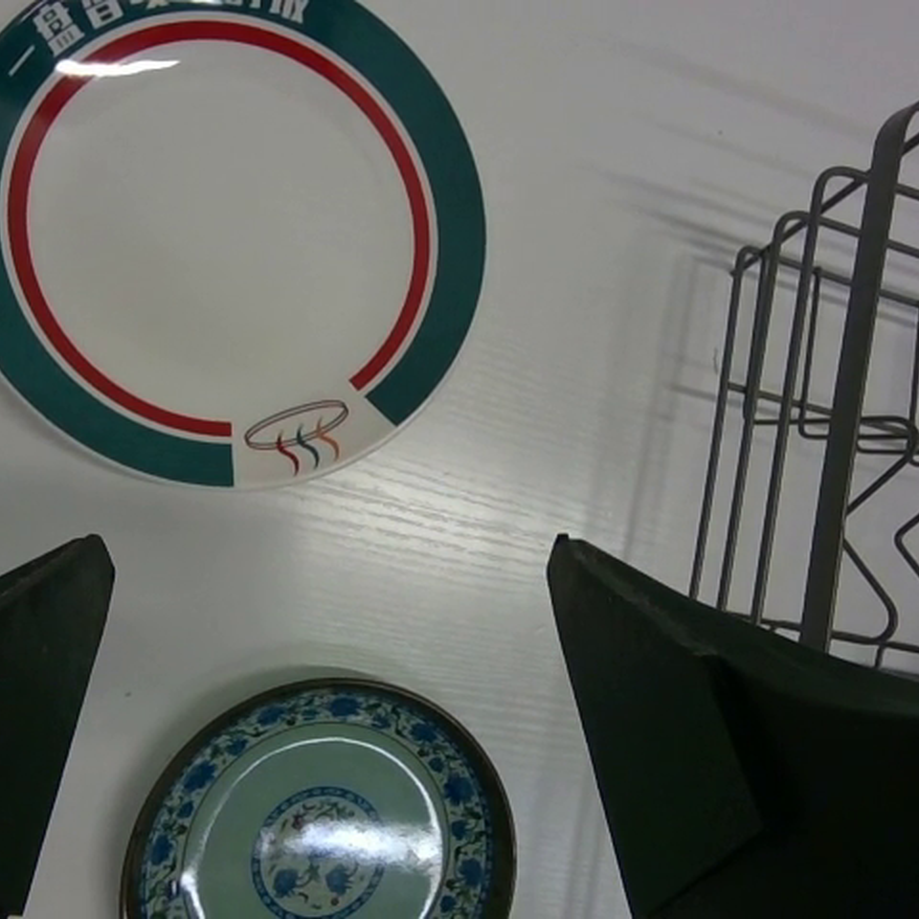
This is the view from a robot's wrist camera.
Tell me whether the pale plate seen at (213, 205) is left or right of the end effector.
left
remaining end effector advance to the pale plate seen at (213, 205)?
~180 mm
How far away is the small teal patterned plate seen at (334, 799) from the hand's fingertips?
~182 mm
